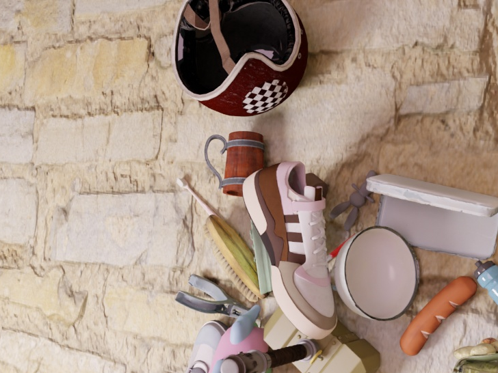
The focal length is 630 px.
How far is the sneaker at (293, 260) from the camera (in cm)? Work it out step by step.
Opposite edges: (274, 164), (328, 335)
Actual size parallel to the image plane ~ 28.5 cm
Size in the image = sqrt((328 - 274)**2 + (335 - 164)**2) = 179 px
Distance from the camera = focal length * actual size / size in the image = 630 * 28.5 / 179 = 100.3 cm
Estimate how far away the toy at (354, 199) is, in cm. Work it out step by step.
Opposite edges: (371, 170), (334, 219)
Actual size parallel to the image plane ~ 10.7 cm
Size in the image = sqrt((371 - 334)**2 + (219 - 170)**2) = 61 px
Distance from the camera = focal length * actual size / size in the image = 630 * 10.7 / 61 = 110.5 cm
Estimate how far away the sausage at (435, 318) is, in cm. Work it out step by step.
Opposite edges: (471, 277), (401, 350)
Actual size parallel to the image plane ~ 16.3 cm
Size in the image = sqrt((471 - 401)**2 + (350 - 277)**2) = 101 px
Distance from the camera = focal length * actual size / size in the image = 630 * 16.3 / 101 = 101.7 cm
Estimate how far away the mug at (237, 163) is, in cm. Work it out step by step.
Opposite edges: (235, 131), (235, 196)
Actual size parallel to the image plane ~ 12.2 cm
Size in the image = 196 - 131 = 65 px
Distance from the camera = focal length * actual size / size in the image = 630 * 12.2 / 65 = 118.2 cm
